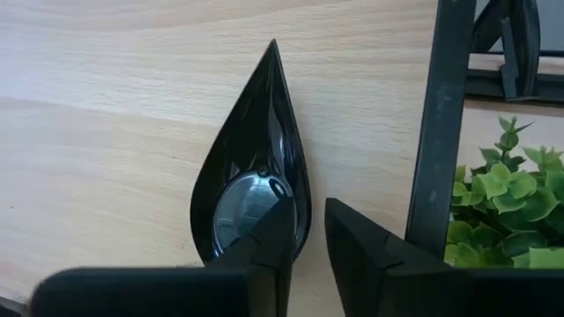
Turning the picture 90 degrees anticlockwise into portrait, which half would hold the black shelf post at pixel <441, 123>, the top or bottom?

top

Would shifting the gripper to the left, as the camera sees it, shrink its sideways misalignment with the black shelf post at pixel <441, 123>?

no

